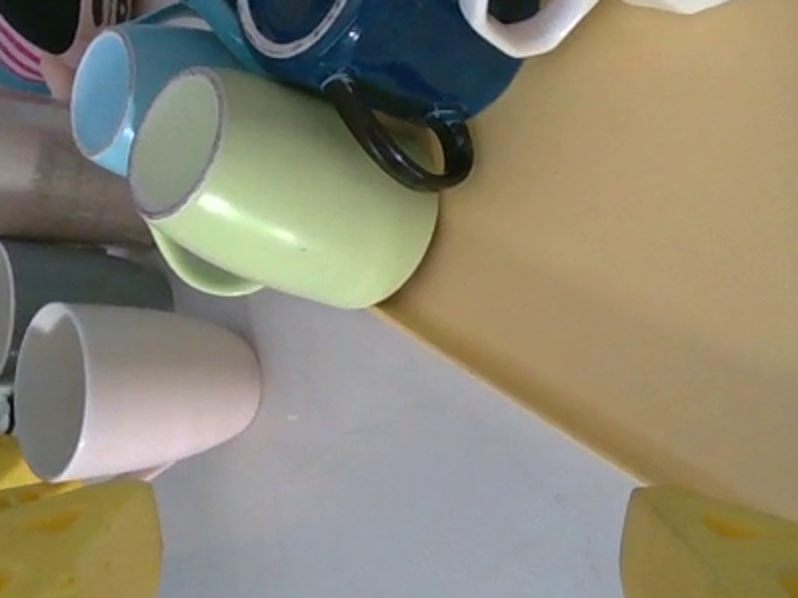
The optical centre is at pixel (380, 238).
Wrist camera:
Prompt: Please state where the green mug is relative to the camera as three numbers (x, y, z) in cm, using axes x right, y up, z backward.
Response: -4.2, 1.5, -27.0

